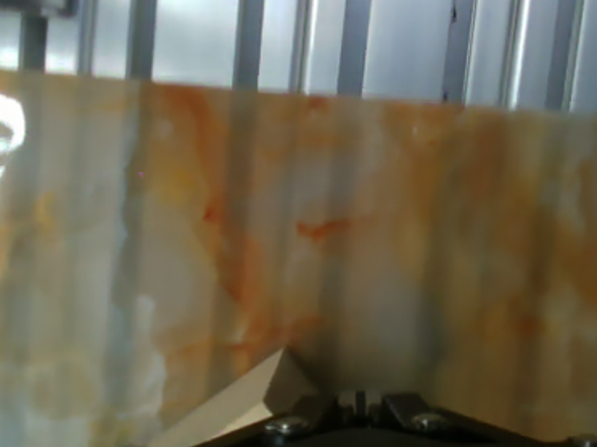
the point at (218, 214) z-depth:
28.4 cm.
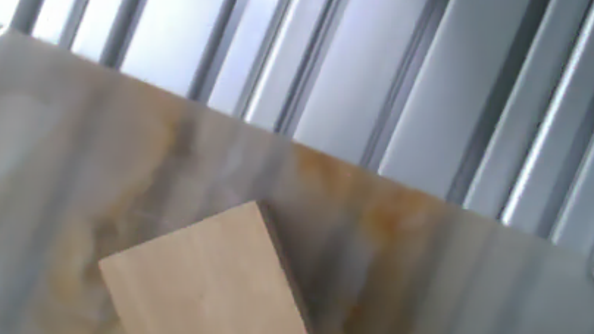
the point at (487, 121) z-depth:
29.1 cm.
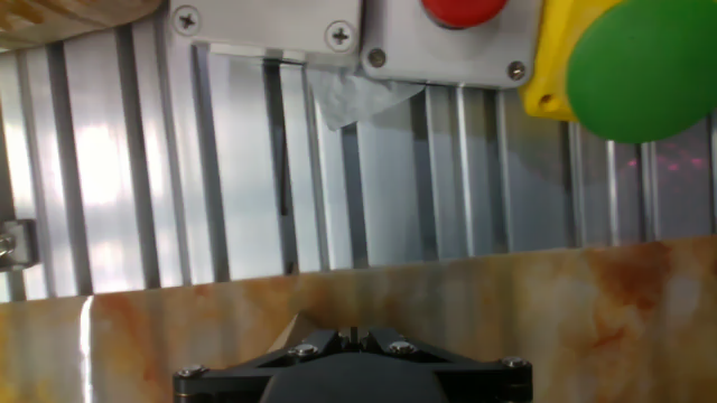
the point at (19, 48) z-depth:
28.0 cm.
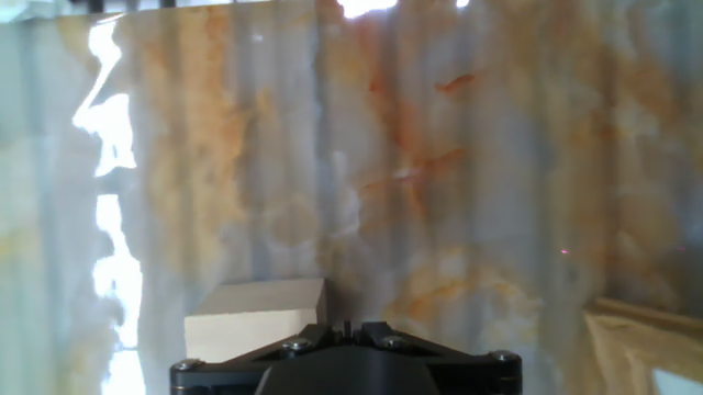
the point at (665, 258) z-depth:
28.0 cm.
